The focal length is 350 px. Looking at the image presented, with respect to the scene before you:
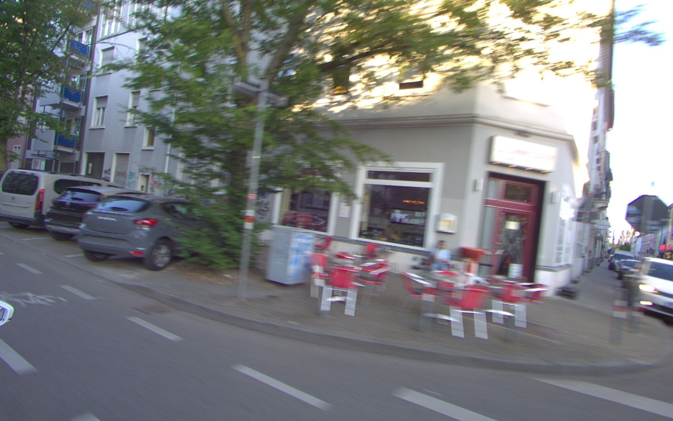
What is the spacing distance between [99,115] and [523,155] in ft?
78.8

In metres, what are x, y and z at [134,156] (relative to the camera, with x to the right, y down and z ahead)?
(-11.05, -3.28, 18.73)

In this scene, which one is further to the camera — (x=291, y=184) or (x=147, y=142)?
(x=147, y=142)

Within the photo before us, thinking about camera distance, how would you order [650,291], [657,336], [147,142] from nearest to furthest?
[657,336]
[650,291]
[147,142]

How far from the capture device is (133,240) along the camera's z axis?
22.2ft

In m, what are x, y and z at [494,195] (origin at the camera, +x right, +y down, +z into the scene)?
(4.54, -0.66, 10.02)

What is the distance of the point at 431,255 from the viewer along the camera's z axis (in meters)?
9.63

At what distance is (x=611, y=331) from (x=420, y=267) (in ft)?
14.6

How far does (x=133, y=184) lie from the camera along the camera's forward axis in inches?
730

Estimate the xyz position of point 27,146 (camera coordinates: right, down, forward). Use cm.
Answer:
(-2400, -549, 2671)

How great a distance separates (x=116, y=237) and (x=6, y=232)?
5.77 m

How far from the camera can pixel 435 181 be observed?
1009cm

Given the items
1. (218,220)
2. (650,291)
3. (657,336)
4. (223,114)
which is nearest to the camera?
(223,114)

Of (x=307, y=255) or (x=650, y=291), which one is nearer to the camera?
(x=307, y=255)

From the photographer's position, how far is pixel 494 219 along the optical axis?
1009 cm

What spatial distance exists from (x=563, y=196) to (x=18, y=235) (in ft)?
51.3

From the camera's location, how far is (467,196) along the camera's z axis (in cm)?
959

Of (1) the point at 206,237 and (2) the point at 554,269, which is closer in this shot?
(1) the point at 206,237

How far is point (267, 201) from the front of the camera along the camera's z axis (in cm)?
1346

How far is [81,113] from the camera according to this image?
22.3 m

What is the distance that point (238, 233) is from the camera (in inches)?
277

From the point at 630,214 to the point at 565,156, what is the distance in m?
2.31

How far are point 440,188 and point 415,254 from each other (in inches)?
77.2
